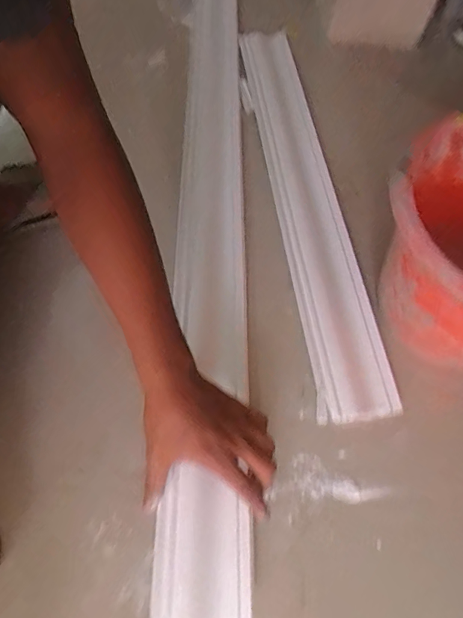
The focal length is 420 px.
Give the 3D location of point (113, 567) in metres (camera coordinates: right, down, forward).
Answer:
(-0.112, 0.246, 0.391)

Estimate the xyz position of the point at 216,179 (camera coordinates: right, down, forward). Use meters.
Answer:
(-0.024, -0.201, 0.648)

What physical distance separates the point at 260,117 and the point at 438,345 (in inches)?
20.03

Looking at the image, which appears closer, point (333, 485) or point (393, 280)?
point (333, 485)

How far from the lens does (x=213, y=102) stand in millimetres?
778

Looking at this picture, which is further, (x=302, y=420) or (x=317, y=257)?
(x=317, y=257)

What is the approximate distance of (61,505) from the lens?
42.2cm

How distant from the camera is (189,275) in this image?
1.907ft

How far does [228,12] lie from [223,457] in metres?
0.98

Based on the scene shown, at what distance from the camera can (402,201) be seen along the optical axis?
1.294 ft

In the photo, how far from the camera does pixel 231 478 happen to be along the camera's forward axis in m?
0.39

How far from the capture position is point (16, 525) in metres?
0.41

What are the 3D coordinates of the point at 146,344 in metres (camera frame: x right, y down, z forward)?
(-0.079, 0.033, 0.386)

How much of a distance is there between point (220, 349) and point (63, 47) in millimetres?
337

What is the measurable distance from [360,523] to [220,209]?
0.44 meters

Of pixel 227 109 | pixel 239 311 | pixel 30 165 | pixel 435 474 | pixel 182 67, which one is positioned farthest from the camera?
pixel 182 67

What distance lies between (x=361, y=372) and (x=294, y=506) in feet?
0.57

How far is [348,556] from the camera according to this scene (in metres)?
0.42

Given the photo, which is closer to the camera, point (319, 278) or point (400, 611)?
point (400, 611)

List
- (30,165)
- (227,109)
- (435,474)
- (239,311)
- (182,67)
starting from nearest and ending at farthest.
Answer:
(435,474)
(239,311)
(30,165)
(227,109)
(182,67)

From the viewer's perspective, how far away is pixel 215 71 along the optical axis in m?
0.84

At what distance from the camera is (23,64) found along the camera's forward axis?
1.053 feet

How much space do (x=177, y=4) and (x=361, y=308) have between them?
0.89m
